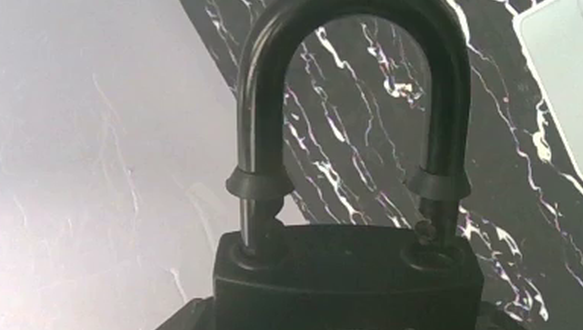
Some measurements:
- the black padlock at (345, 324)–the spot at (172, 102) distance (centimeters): 68
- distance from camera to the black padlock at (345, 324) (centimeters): 12
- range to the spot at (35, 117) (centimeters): 72
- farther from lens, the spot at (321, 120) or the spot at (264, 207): spot at (321, 120)
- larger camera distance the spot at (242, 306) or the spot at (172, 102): spot at (172, 102)
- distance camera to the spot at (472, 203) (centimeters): 48
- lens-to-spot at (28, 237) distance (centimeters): 68
